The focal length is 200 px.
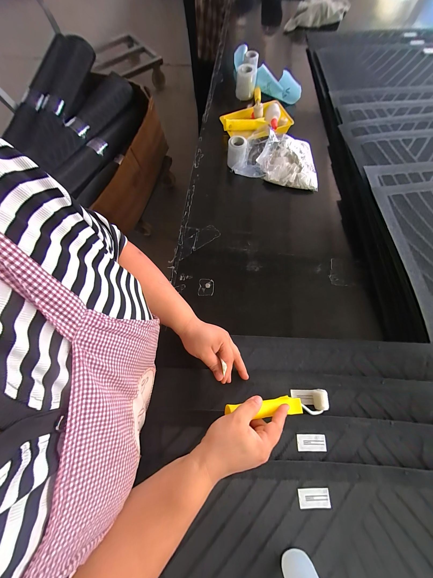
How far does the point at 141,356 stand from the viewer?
273mm

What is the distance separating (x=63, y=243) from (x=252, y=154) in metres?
0.596

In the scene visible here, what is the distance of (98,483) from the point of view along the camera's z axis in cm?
19.4

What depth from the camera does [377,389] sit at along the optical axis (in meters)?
0.370

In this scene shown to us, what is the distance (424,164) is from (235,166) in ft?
1.597

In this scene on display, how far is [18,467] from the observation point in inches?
5.45

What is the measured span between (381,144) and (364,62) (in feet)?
1.439

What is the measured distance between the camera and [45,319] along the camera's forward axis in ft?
0.548

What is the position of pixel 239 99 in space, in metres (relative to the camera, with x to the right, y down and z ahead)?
(0.077, -0.641, 0.663)

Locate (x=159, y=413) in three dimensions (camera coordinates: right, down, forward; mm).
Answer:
(-107, 232, 367)

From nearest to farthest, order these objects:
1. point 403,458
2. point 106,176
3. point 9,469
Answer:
point 9,469 < point 403,458 < point 106,176

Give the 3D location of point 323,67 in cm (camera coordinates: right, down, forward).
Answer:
(37.2, -76.4, 67.9)

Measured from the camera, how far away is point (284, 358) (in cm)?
41.1

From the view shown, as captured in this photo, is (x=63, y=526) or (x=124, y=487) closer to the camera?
(x=63, y=526)

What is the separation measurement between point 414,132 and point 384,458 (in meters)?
0.810

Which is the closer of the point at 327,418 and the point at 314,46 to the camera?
the point at 327,418

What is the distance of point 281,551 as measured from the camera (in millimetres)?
303

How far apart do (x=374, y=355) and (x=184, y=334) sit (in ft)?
1.233

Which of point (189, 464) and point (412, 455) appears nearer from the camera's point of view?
point (189, 464)

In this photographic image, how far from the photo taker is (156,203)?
1408mm

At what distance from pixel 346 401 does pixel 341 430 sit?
0.168 ft

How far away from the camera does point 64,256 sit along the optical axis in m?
0.195

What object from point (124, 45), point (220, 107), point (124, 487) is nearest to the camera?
point (124, 487)
